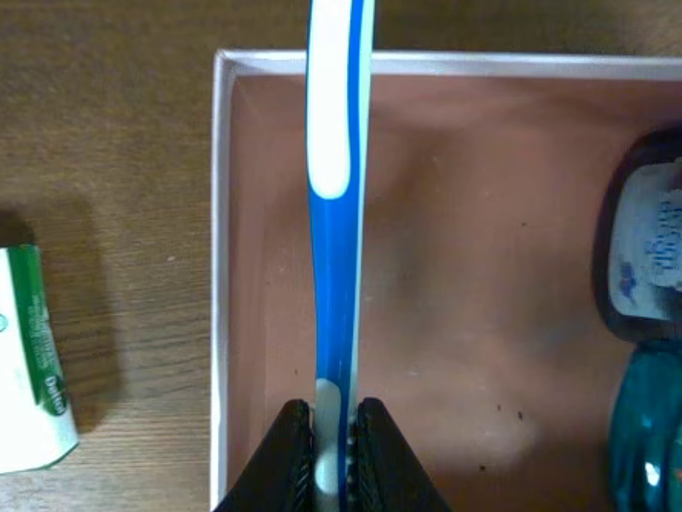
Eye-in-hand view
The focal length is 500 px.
The distance from the camera to the point at column 188, row 428 minus the distance to the point at column 675, row 498 comes out to 3.9 cm.
Of the point at column 449, row 102 and the point at column 596, row 256, the one farther from the camera is the point at column 596, row 256.
From the point at column 596, row 256 to the point at column 675, row 498 it is 9.4 cm.
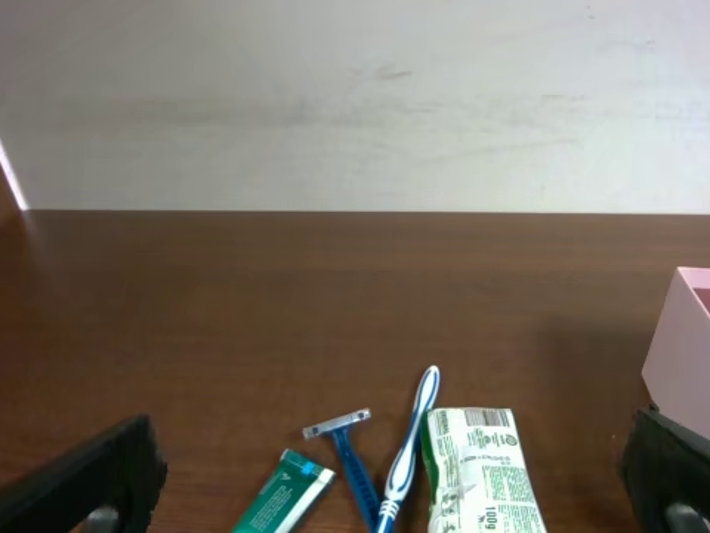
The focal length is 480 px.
The distance from the camera to the point at column 305, row 168 minus the distance to the point at column 568, row 338 comes out to 23.8 cm.
Of the point at column 388, row 290 and the point at column 345, row 193, the one farther from the camera is the point at column 345, row 193.
From the point at column 305, row 168 to the point at column 59, row 162 it is 32.9 cm.
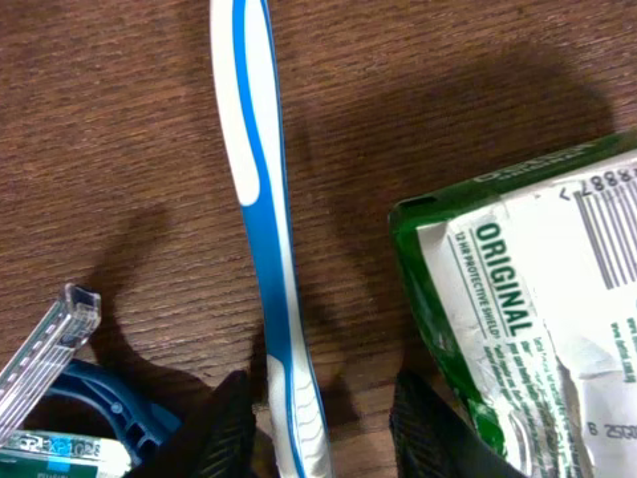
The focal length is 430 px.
From the point at column 548, row 86 to the point at column 232, row 445 it is 9.3 cm.
